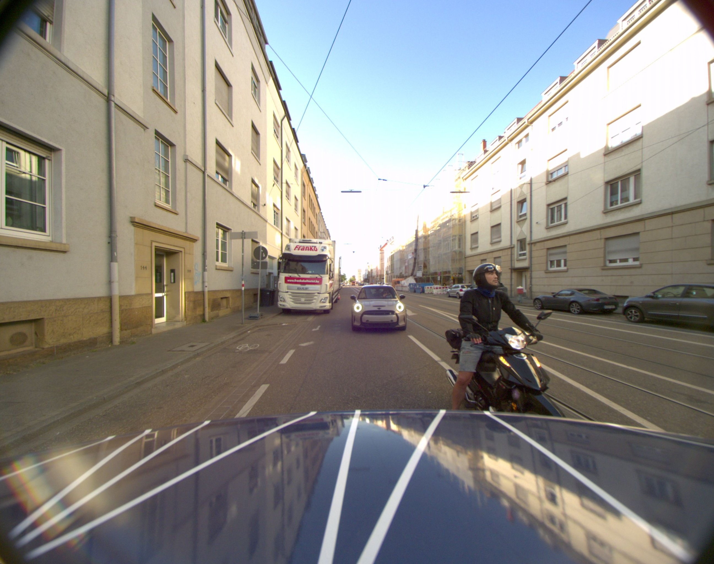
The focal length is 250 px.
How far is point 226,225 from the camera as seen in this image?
10893mm

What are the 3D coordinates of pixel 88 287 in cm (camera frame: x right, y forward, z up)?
(-549, 509, -6)

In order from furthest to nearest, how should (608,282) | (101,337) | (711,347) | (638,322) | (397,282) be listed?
1. (397,282)
2. (608,282)
3. (638,322)
4. (711,347)
5. (101,337)

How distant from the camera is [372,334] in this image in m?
7.91

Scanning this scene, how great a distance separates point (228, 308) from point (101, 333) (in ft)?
18.8

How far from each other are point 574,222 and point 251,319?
65.8 ft

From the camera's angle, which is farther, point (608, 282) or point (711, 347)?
point (608, 282)

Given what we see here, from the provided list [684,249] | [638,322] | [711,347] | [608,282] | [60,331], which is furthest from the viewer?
[608,282]

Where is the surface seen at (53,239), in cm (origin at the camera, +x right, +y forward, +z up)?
(-553, 454, 82)

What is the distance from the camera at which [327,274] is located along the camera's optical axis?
1157 cm

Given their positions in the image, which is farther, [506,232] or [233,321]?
[506,232]

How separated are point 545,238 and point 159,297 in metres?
23.4

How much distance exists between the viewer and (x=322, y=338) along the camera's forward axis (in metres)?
7.55

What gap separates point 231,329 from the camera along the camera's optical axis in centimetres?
846

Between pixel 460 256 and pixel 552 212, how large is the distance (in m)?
13.6

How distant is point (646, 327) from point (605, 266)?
6.79 m

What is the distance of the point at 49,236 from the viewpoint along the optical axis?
454 centimetres

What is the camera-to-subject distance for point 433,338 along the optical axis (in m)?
7.27

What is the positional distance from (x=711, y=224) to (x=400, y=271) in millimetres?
50788

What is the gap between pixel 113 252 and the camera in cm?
561

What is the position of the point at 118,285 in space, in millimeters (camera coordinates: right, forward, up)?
(-5535, 5780, -25)

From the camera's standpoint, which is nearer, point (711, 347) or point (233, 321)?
point (711, 347)

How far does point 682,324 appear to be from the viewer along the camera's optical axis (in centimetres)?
826
